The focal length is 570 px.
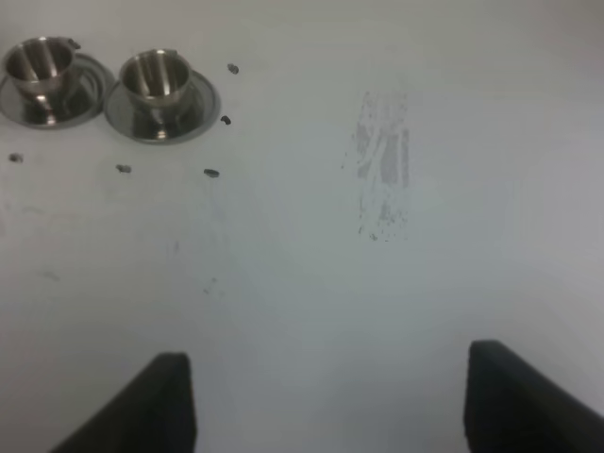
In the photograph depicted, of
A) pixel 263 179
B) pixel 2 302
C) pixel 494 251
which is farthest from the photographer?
pixel 263 179

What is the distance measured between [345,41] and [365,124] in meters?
0.114

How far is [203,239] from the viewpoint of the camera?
0.422 metres

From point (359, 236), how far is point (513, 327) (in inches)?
4.87

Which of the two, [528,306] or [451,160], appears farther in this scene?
[451,160]

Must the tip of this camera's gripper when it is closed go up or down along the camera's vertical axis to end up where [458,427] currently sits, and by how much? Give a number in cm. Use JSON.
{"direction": "down", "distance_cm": 9.1}

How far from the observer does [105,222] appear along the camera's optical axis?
42.8cm

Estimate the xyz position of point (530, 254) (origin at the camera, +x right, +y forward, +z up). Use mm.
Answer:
(167, 425, -19)

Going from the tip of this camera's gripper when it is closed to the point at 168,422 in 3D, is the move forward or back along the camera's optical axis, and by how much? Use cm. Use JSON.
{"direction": "back", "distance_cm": 1.9}

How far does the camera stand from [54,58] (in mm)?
498

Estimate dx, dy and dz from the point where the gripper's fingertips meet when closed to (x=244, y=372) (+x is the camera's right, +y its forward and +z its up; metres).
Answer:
(-0.040, 0.243, -0.061)

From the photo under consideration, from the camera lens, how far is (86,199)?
44.0cm

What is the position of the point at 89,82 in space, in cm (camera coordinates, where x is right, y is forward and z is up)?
(-18.8, 50.8, 12.8)

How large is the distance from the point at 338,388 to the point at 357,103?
0.264 meters

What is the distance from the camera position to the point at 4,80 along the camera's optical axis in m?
0.497

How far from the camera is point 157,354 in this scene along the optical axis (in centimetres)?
36.8

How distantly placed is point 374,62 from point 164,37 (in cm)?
20.3

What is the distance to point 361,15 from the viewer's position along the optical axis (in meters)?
0.591

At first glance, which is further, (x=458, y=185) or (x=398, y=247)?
(x=458, y=185)

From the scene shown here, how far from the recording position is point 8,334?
0.370 m

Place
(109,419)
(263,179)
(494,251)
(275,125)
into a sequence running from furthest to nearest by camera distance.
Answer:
(275,125), (263,179), (494,251), (109,419)

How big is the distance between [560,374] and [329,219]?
18.8 centimetres

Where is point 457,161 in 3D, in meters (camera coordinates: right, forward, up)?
(0.127, 0.478, 0.055)

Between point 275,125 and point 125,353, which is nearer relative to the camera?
point 125,353

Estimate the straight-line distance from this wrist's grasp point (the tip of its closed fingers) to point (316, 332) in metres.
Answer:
0.265

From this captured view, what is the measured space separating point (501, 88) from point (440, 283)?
226 millimetres

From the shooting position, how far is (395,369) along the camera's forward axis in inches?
14.53
